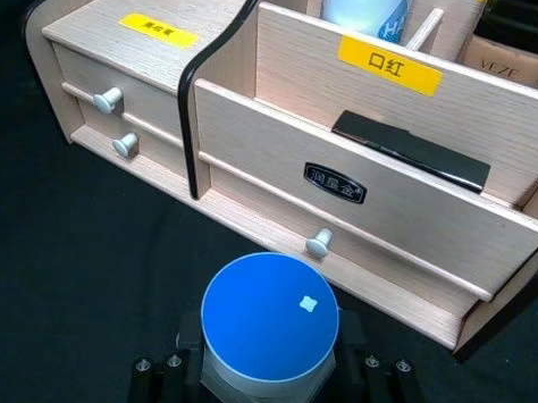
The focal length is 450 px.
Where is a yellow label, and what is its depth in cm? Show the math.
Location: (379, 61)
Edges: (339, 45), (438, 85)
Size in pixels = √((438 − 339)² + (85 − 45)²) = 107 px
Real size ≈ 5.0 cm
Distance = focal length × real size / size in pixels = 450 × 5.0 / 107 = 21.0 cm
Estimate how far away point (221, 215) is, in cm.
26.5
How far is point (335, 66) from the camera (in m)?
0.226
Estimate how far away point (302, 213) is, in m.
0.234
